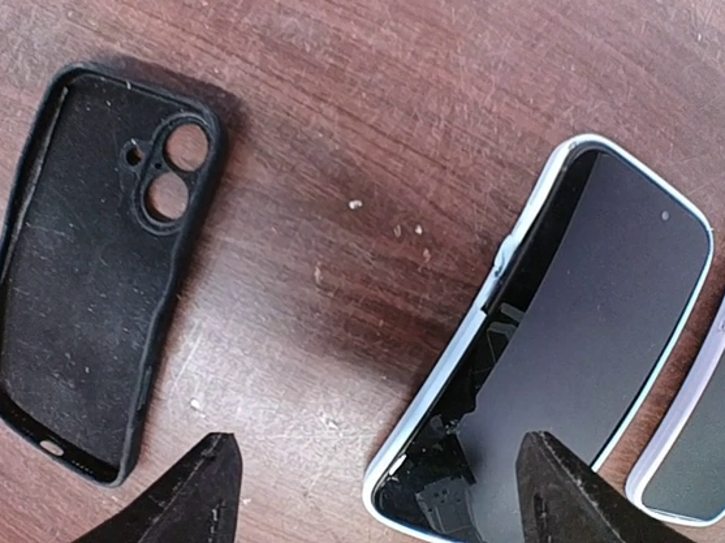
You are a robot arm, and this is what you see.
- At which pixel can you see the case, and how far away, in centimeters?
- (91, 297), 13.5 cm
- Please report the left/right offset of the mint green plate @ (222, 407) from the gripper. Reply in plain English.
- I can't spot any mint green plate.
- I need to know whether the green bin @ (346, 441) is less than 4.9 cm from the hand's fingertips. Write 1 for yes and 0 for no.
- No green bin in view, so I can't say.
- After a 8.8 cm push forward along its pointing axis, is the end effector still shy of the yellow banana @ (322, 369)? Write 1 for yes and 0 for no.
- I can't tell, because I don't see any yellow banana.
